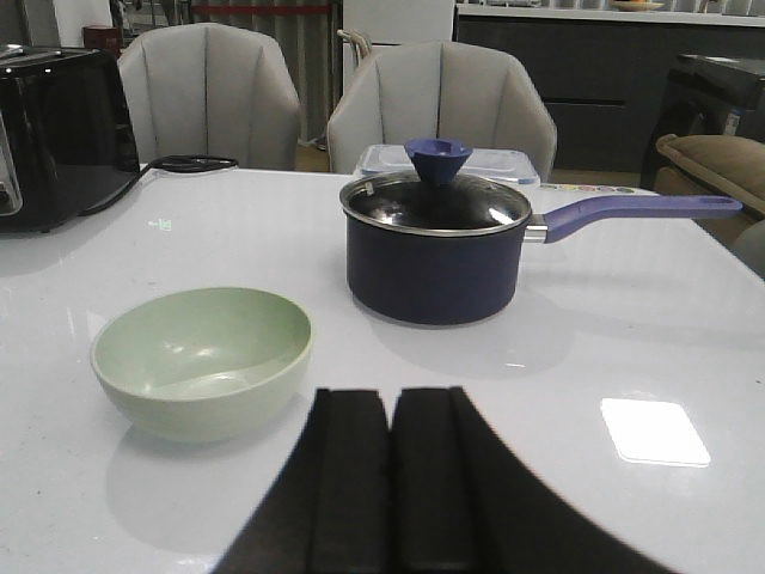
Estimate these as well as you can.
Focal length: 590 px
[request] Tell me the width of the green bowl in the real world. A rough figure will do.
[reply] 122 millimeters.
